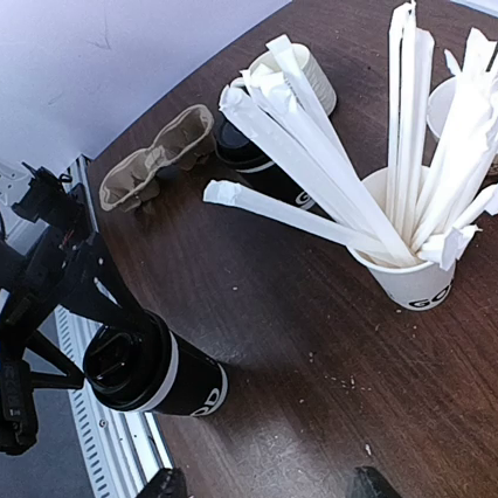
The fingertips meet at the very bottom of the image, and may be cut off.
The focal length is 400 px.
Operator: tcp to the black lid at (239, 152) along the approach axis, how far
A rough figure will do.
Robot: Approximately 31 cm.
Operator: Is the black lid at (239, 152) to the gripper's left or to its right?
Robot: That's left.
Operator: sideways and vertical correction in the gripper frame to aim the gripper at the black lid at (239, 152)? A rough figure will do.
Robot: The gripper should go 2 cm to the left and 5 cm up.
